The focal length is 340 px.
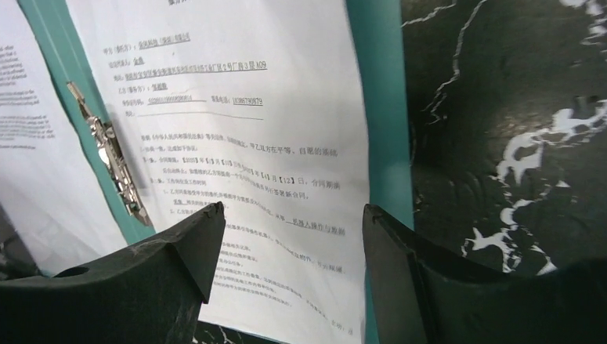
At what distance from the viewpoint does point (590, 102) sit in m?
0.138

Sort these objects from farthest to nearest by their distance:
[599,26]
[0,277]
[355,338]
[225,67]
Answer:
1. [0,277]
2. [355,338]
3. [225,67]
4. [599,26]

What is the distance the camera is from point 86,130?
0.279 metres

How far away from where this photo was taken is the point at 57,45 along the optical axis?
249 millimetres

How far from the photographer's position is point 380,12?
0.156 m

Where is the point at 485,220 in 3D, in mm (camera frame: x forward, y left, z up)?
(178, -97, -26)

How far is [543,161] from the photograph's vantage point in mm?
155

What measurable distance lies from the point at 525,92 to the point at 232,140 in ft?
0.526

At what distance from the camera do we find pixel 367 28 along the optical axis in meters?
0.161

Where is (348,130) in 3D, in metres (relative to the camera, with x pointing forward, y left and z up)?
(0.184, -0.024, 0.022)

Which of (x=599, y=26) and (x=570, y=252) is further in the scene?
(x=570, y=252)

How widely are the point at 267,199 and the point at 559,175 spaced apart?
15.8cm

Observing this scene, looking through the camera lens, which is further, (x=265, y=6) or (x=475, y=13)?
(x=265, y=6)

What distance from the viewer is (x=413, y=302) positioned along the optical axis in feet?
0.256

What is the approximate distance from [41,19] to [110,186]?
0.136 m

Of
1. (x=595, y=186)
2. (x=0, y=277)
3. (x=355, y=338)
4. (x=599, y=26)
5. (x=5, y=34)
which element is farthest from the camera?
(x=0, y=277)

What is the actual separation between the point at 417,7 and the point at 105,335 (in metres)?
0.161

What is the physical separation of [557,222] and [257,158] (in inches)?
6.47

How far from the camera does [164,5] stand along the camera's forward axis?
198 millimetres

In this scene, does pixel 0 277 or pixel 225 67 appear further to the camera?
pixel 0 277

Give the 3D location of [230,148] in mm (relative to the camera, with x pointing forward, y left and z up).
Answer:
(222, 47, 15)

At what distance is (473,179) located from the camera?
0.172 metres

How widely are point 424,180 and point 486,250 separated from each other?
53mm
